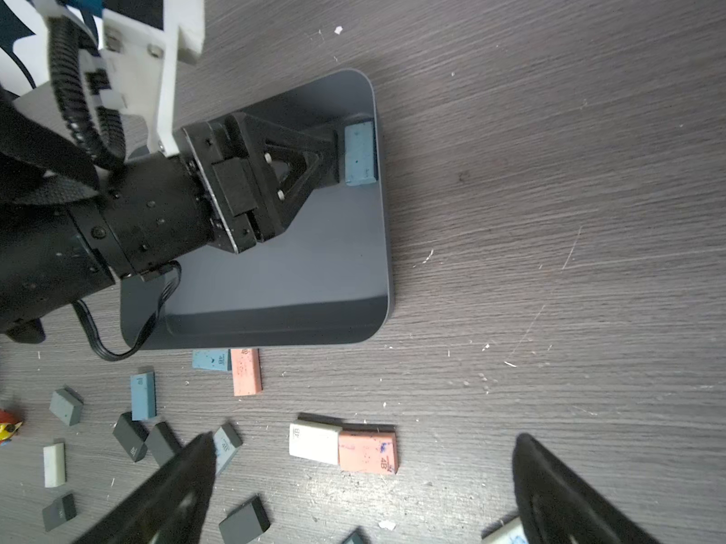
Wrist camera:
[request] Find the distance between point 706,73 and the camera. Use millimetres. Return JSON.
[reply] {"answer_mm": 174}
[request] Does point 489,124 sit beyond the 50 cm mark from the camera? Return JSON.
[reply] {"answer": false}
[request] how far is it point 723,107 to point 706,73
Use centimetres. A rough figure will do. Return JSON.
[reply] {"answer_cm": 2}
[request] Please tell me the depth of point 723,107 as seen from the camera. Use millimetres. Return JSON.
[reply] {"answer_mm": 169}
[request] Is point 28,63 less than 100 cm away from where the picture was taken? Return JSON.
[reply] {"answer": true}
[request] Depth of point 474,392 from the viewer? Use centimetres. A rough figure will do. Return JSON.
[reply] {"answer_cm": 21}
